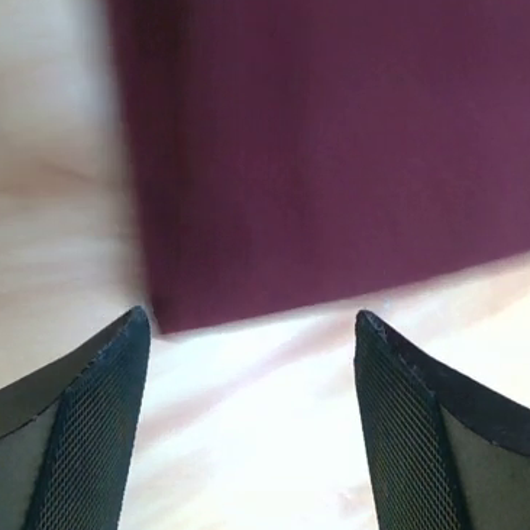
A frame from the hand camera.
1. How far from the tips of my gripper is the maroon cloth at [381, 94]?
10.9cm
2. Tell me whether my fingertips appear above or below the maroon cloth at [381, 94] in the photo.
below
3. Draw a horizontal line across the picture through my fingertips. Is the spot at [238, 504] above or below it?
below
